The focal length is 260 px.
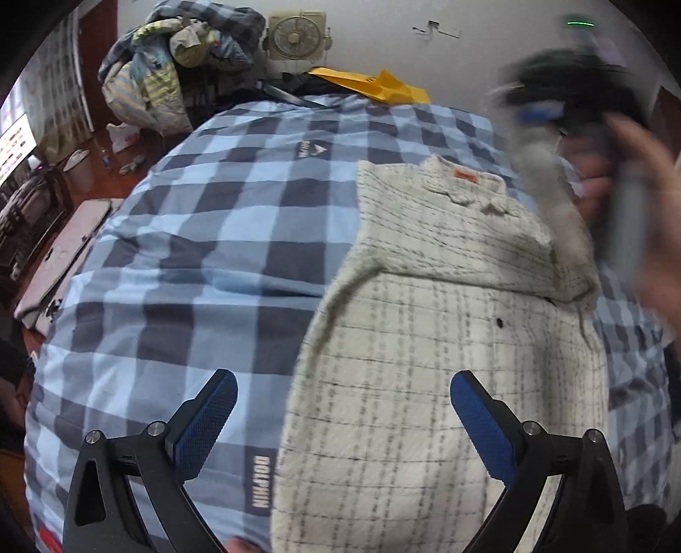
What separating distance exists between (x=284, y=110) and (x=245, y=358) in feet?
2.206

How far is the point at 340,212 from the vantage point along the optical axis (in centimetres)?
38.1

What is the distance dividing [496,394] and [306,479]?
219 millimetres

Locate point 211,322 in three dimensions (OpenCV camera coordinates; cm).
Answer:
(-14.6, 3.1, 26.0)

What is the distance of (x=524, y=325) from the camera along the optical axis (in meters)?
0.307

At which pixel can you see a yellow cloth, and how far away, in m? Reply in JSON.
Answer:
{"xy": [383, 86], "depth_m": 0.612}

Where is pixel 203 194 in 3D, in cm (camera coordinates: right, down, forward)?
(-24.3, -17.2, 38.0)

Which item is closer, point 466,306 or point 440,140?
point 466,306

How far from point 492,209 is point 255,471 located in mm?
548

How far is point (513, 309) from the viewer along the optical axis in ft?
1.040

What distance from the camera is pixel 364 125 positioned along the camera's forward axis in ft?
1.825

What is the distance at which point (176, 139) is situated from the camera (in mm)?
1112

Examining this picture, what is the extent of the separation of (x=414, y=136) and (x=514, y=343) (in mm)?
541

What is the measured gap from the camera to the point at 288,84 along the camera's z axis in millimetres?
634

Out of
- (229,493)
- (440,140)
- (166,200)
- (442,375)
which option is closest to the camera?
(229,493)

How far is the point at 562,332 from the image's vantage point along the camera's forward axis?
308 mm

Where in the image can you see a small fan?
[295, 36]

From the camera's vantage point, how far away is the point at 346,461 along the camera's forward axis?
20.8 centimetres

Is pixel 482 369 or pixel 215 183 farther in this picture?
pixel 215 183
